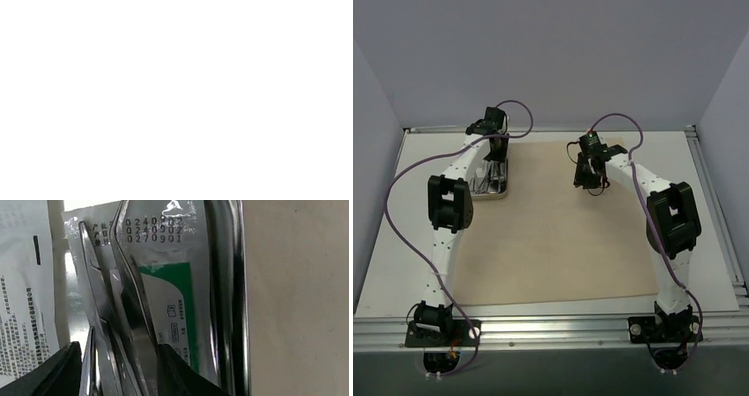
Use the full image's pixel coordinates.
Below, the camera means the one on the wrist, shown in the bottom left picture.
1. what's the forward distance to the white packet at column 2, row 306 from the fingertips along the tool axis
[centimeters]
2.2 centimeters
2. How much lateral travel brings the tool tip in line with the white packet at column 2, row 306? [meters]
Left: 0.056 meters
